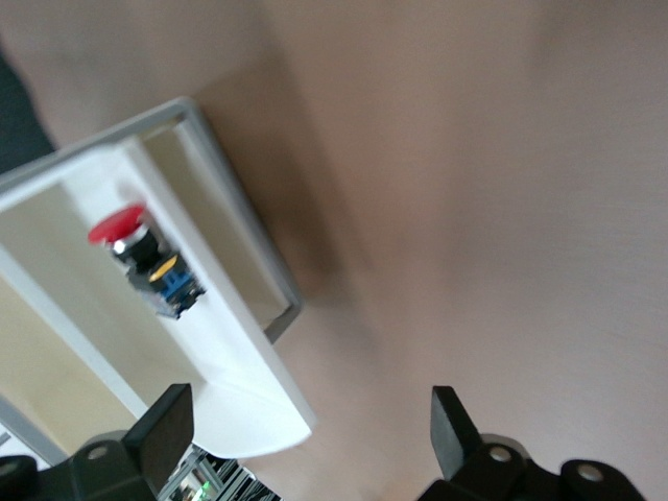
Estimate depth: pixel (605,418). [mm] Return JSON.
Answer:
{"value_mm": 331}
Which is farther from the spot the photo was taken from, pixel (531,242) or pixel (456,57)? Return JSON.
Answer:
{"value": "pixel (531,242)"}
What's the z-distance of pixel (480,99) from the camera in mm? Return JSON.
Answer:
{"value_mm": 250}
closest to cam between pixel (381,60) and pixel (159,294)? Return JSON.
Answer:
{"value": "pixel (381,60)"}
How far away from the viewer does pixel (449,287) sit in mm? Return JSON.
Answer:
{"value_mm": 353}
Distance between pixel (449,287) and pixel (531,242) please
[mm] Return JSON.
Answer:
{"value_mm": 88}
